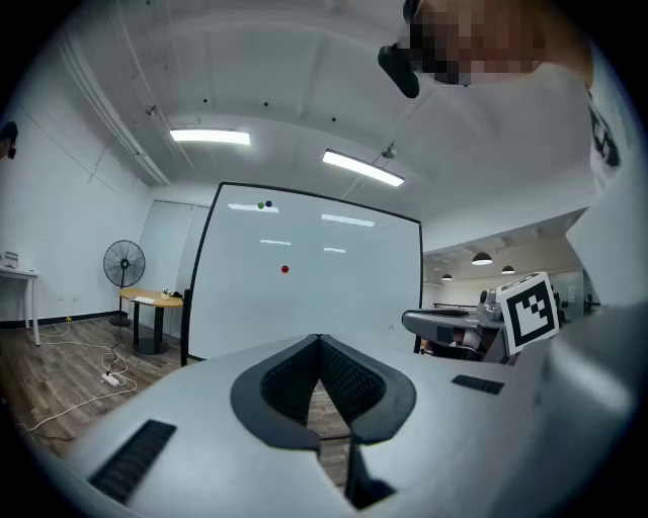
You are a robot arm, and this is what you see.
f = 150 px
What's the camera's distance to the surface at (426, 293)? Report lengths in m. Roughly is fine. Approximately 4.9 meters
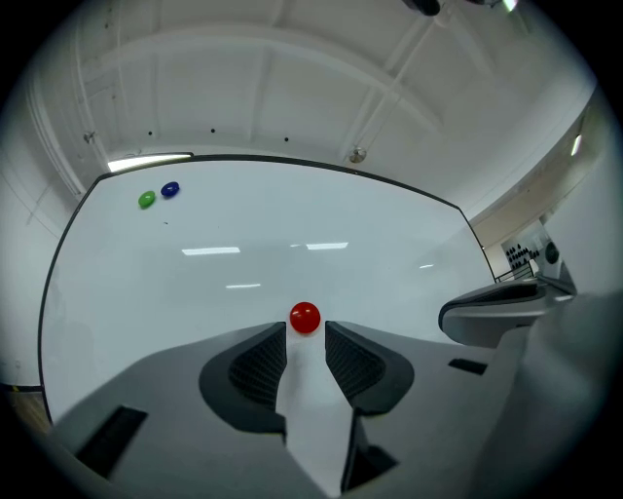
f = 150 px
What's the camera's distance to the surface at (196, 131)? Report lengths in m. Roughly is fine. Approximately 1.4 meters
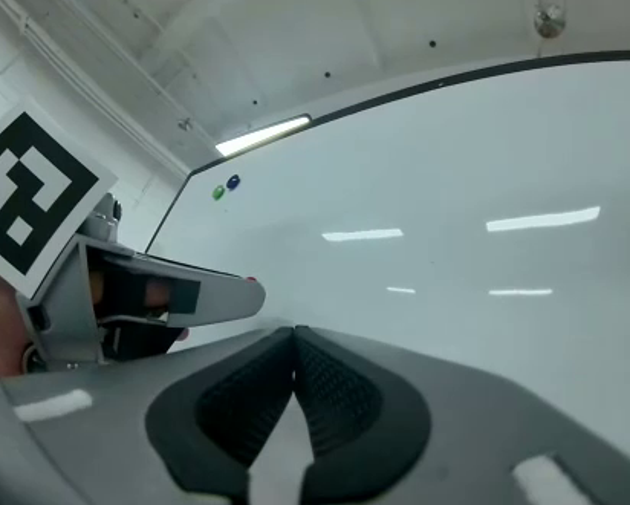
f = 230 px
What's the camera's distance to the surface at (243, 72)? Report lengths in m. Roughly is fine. Approximately 2.1 meters
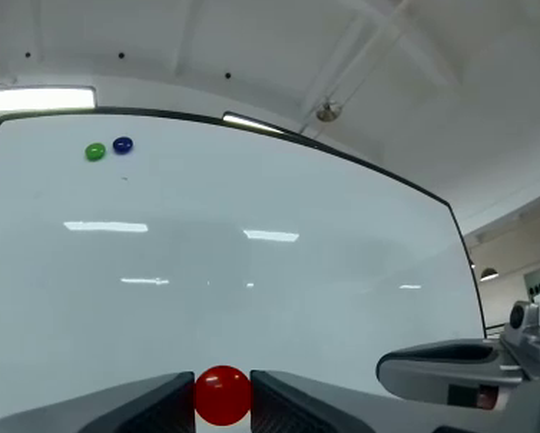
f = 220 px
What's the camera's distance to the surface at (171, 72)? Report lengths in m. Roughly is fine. Approximately 1.9 meters
